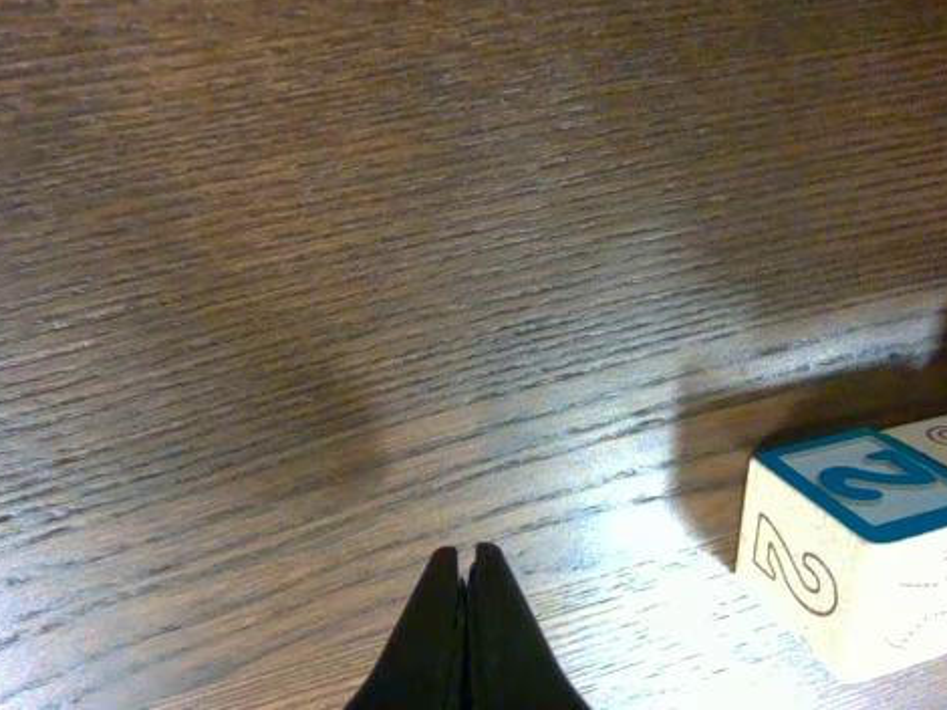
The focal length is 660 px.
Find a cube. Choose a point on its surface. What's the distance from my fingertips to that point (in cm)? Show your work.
Where the fingertips would meet: pixel (466, 580), depth ≈ 9.5 cm
Cube: pixel (867, 525), depth ≈ 10.7 cm
Ahead = object depth - fingertip depth = 10.7 - 9.5 = 1.2 cm
Right of the fingertips ≈ 6.6 cm
Down from the fingertips ≈ -0.4 cm
Total distance = sqrt(ahead^2 + right^2 + down^2) = sqrt(1.2^2 + 6.6^2 + (-0.4)^2) = 6.7 cm
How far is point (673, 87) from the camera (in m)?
0.10
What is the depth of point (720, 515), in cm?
13.3
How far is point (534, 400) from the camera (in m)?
0.11
